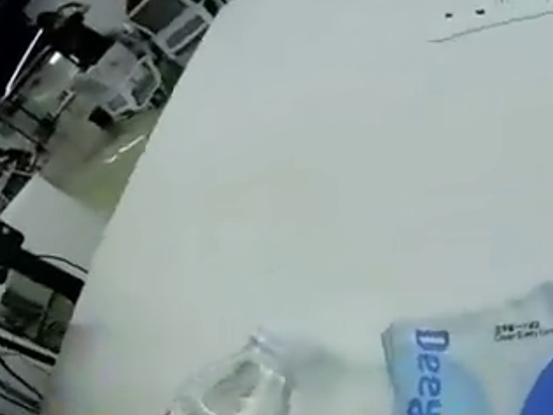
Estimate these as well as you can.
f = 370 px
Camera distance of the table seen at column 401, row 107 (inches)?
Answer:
10.4 inches
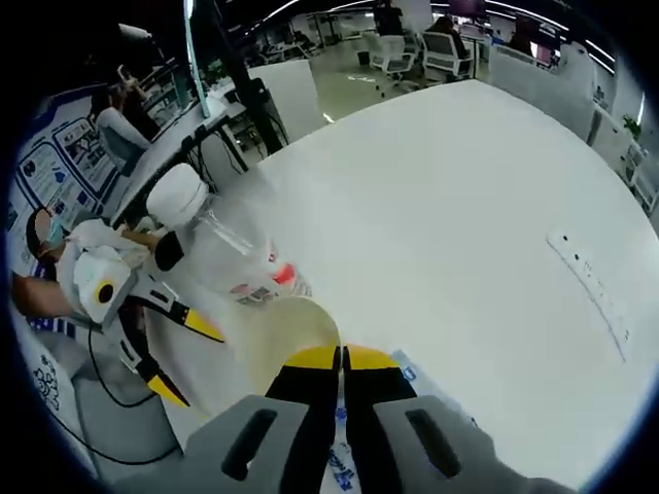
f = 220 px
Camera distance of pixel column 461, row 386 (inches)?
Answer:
5.7 inches
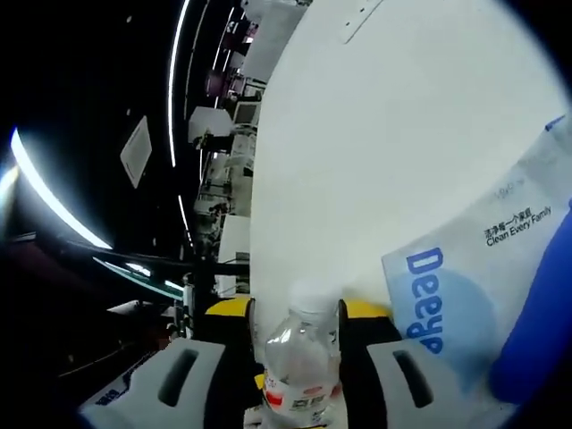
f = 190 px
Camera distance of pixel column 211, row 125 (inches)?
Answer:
168.6 inches
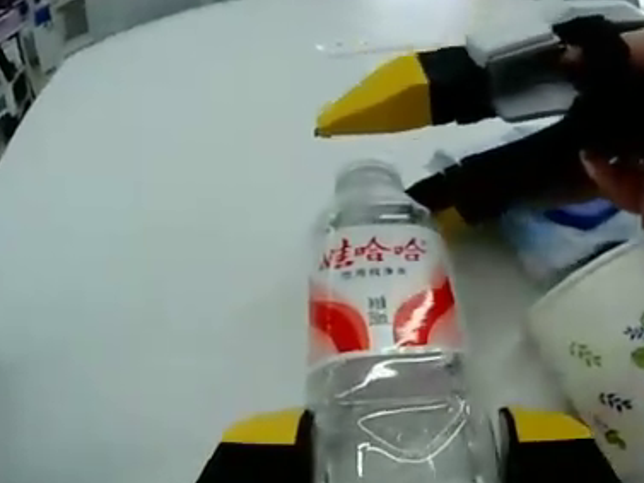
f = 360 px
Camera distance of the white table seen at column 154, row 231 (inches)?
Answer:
8.2 inches
